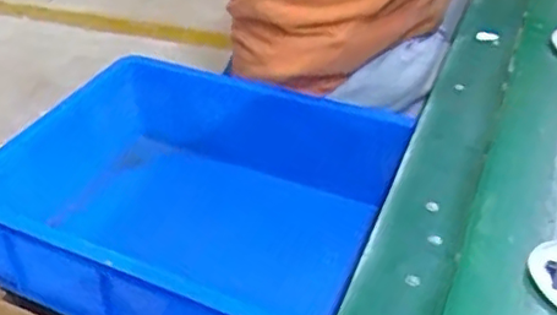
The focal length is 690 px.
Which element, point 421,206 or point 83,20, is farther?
point 83,20

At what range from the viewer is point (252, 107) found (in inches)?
39.66

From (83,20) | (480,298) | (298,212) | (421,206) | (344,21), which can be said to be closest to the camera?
(480,298)

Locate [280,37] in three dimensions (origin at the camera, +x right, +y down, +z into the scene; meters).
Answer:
(0.001, -0.159, 0.941)

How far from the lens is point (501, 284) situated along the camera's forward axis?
39.7 centimetres

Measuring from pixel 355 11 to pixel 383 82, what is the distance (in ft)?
0.340

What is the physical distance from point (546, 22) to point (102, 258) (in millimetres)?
468

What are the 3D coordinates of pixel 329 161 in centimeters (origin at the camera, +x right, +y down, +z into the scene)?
(6.8, 0.6, 95.3)

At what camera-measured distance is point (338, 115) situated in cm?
92.5

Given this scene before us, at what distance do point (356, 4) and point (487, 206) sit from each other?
47.7 cm

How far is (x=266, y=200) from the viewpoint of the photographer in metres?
1.009

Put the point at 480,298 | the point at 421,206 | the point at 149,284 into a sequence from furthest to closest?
the point at 149,284 → the point at 421,206 → the point at 480,298

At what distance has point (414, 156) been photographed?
501 mm

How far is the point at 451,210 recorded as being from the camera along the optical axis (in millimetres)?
443

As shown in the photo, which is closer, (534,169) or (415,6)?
(534,169)

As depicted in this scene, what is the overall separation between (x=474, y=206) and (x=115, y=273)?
0.389 meters

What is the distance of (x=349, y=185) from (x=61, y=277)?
40.4cm

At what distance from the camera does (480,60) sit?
2.043ft

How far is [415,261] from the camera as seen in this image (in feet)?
1.344

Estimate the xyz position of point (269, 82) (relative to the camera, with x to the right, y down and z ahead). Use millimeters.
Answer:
(-14, -104, 981)

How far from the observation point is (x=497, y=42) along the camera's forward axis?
63.3 centimetres

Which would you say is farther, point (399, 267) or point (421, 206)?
point (421, 206)

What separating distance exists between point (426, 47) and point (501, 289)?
606 millimetres
